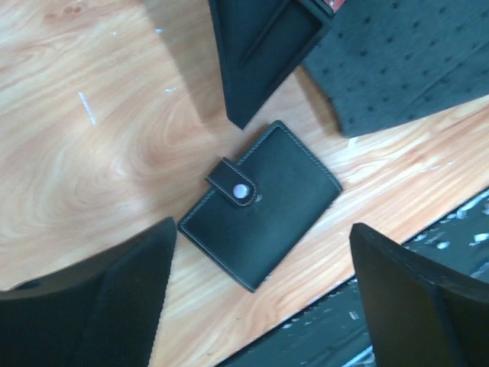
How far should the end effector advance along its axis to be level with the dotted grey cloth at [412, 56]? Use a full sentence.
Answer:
In the gripper's forward direction, the gap from the tips to the dotted grey cloth measures 16.4 cm.
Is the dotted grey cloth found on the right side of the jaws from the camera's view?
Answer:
yes
